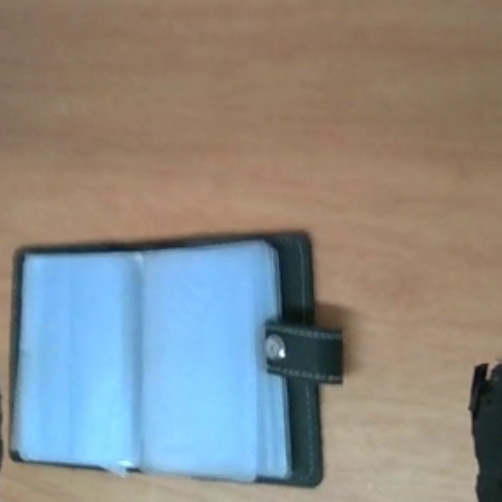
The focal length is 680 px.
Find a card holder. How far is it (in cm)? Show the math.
Position in the image: (172, 355)
Opposite edges: (174, 472), (179, 238)
Size in the image = √((179 - 174)² + (472 - 238)²) = 234 px
Real size ≈ 10.1 cm
Depth = focal length × real size / size in the image = 680 × 10.1 / 234 = 29.4 cm
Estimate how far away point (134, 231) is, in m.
0.328
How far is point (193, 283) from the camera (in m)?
0.301
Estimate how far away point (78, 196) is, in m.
0.343
